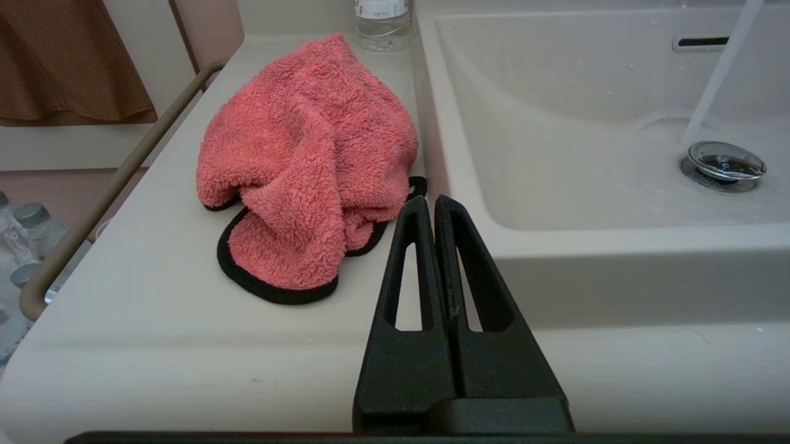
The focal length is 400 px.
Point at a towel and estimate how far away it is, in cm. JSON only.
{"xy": [303, 160], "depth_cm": 21.0}
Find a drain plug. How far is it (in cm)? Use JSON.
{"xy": [723, 163], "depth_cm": 39.7}
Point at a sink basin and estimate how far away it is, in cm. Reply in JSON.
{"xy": [555, 153], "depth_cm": 42.4}
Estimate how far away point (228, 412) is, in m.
0.176
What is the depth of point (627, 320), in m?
0.195
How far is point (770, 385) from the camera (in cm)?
18.1
